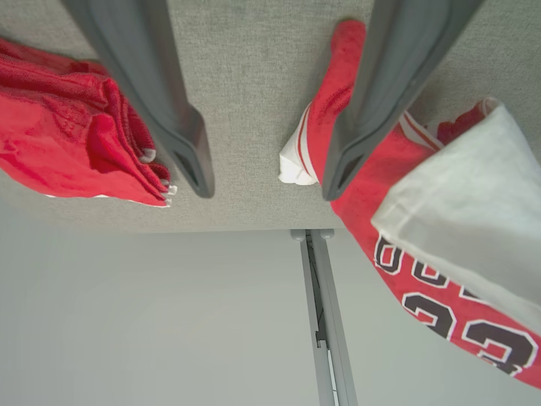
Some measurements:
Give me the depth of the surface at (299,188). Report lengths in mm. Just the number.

326

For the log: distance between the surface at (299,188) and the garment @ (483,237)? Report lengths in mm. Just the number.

200

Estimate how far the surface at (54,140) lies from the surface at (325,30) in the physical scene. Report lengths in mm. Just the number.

199

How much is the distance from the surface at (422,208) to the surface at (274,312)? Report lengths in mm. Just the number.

545

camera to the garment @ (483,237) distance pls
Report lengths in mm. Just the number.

145

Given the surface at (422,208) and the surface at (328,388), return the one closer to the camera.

surface at (422,208)

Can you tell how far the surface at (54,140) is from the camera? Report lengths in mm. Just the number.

182

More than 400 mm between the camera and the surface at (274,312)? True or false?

True

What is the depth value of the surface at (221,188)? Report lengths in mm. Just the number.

318

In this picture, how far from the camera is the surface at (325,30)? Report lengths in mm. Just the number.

183

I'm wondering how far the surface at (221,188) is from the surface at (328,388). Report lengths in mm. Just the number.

500

